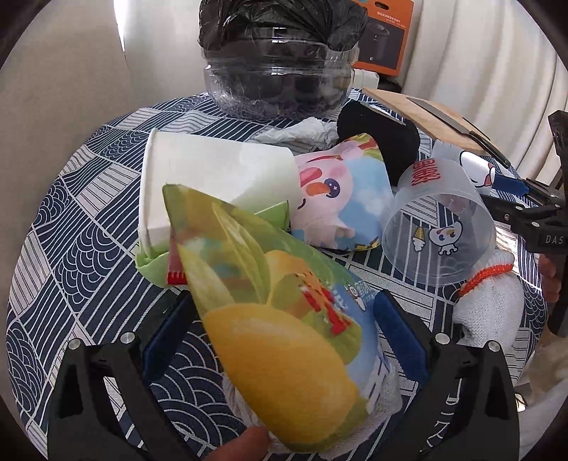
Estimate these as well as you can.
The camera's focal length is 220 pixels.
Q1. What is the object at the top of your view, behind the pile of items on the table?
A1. It is a clear plastic container lined with a black bag.

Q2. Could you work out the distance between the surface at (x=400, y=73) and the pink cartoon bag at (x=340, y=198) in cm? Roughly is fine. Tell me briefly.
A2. About 132 cm apart.

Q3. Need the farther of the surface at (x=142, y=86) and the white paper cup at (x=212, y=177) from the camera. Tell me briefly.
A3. Probably the surface at (x=142, y=86).

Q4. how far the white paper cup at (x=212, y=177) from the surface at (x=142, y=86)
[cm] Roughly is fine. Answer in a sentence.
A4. That's roughly 122 cm.

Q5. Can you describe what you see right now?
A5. I see a cluttered table with a dark blue and white patterned tablecloth, holding cups, colourful wrappers and other small items, with my black gripper fingers in the foreground.

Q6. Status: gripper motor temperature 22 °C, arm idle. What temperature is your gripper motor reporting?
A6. 22 °C.

